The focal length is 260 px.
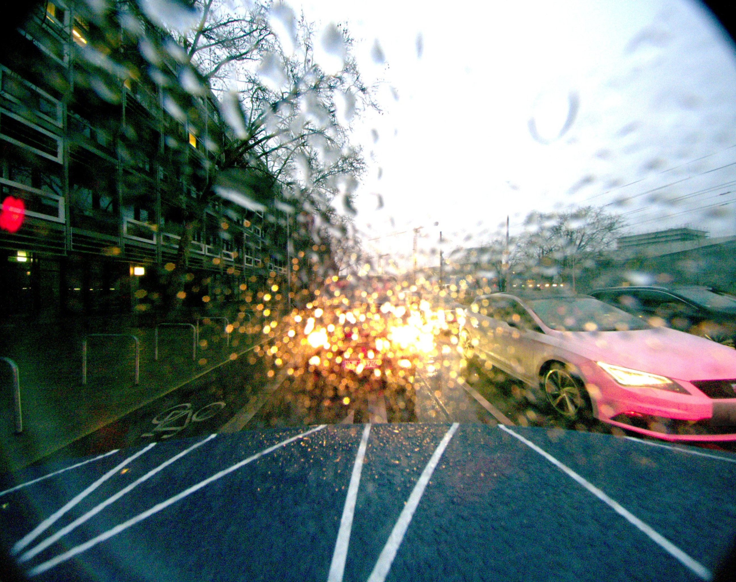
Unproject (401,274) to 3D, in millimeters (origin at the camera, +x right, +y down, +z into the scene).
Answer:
(7840, -4851, 64048)

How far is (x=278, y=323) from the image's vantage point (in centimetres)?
1439

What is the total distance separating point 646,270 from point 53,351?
5889cm

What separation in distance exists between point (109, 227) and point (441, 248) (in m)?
34.4

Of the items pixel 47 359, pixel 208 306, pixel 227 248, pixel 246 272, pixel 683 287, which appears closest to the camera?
pixel 47 359

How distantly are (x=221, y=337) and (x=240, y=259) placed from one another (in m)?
22.9

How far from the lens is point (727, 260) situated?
29.5m

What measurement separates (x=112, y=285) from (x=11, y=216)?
1117cm

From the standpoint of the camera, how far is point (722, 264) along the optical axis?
98.1 ft

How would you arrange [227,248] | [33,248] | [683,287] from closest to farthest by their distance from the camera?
[33,248] → [227,248] → [683,287]

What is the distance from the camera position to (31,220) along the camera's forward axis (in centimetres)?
1070

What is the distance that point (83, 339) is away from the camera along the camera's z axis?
28.7 ft

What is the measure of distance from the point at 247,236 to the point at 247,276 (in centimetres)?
473

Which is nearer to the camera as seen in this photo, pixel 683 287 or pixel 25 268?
pixel 25 268

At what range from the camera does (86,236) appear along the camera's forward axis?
1186 cm

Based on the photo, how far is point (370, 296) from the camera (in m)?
5.67

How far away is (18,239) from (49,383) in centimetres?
913

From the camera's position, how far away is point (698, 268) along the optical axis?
2766 cm

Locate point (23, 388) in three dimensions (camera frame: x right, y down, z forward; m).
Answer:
(-6.16, 1.67, 4.61)

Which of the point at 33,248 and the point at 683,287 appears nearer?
the point at 33,248

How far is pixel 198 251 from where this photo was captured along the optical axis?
20160 millimetres

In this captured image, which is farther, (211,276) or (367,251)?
(367,251)

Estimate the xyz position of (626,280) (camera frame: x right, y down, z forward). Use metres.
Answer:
(41.18, -2.12, 41.44)
